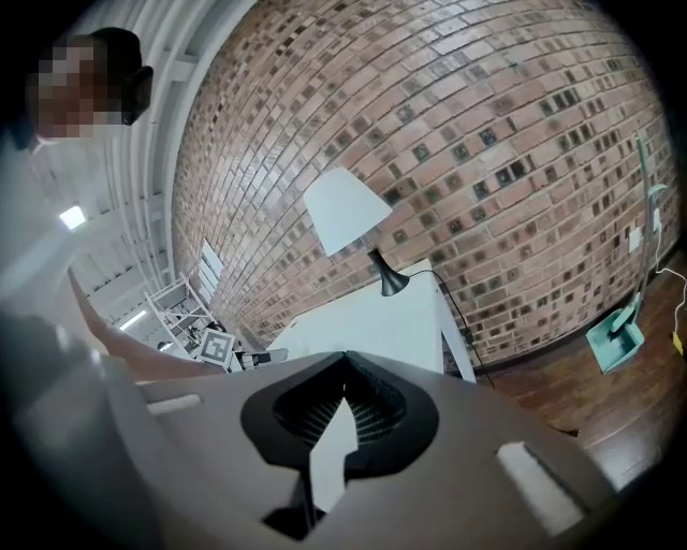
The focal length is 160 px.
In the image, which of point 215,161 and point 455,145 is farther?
point 215,161

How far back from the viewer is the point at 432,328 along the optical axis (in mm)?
258

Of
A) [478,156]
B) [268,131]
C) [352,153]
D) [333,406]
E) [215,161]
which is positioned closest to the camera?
[333,406]

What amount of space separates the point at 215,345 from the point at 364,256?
0.524m

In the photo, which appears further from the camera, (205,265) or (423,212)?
(205,265)

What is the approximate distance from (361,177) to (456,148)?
299 millimetres

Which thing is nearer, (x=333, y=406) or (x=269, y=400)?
(x=269, y=400)

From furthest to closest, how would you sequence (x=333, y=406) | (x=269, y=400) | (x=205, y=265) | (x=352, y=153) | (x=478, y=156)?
(x=205, y=265)
(x=352, y=153)
(x=478, y=156)
(x=333, y=406)
(x=269, y=400)

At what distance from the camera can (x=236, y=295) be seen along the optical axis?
1.220 metres

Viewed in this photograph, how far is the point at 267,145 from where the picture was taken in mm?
529

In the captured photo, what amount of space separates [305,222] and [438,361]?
626 mm

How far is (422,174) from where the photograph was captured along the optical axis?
40.5 centimetres

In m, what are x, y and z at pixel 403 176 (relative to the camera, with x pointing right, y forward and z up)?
(0.172, 0.429, 0.288)

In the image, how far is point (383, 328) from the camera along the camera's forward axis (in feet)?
1.155

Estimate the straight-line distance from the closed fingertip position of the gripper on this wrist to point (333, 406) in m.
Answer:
0.041

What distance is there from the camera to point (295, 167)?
53.7cm

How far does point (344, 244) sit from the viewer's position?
0.357 meters

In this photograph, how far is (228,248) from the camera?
96.1 centimetres

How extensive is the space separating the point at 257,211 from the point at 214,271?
0.950 m

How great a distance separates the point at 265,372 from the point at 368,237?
21.24 inches

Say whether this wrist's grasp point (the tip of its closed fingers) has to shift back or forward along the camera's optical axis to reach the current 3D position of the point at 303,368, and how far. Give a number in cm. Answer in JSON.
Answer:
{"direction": "back", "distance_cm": 2.8}

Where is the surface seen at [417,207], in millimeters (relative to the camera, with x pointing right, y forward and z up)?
(220, 456, 201)

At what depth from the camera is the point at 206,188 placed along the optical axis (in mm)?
793

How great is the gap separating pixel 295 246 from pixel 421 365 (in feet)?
2.171

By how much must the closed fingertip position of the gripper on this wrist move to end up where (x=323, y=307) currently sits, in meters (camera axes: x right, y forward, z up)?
(-0.099, 0.667, -0.116)

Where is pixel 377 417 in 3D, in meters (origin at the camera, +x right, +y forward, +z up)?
(0.018, 0.071, -0.080)

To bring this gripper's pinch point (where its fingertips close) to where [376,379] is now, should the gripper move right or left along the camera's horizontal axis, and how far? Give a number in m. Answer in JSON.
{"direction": "right", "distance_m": 0.023}
